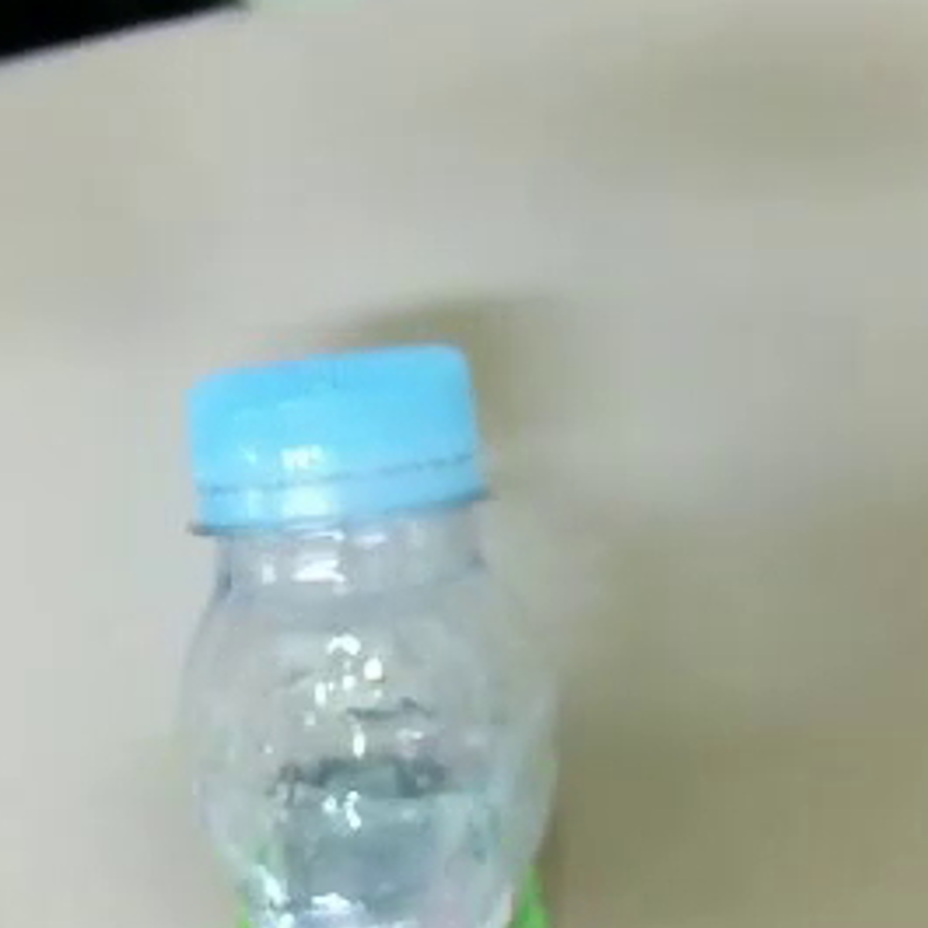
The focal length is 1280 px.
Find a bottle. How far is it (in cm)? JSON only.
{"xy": [365, 688], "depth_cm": 11.4}
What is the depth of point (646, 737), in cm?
17.3
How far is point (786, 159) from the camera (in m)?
0.155
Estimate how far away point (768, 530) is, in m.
0.165
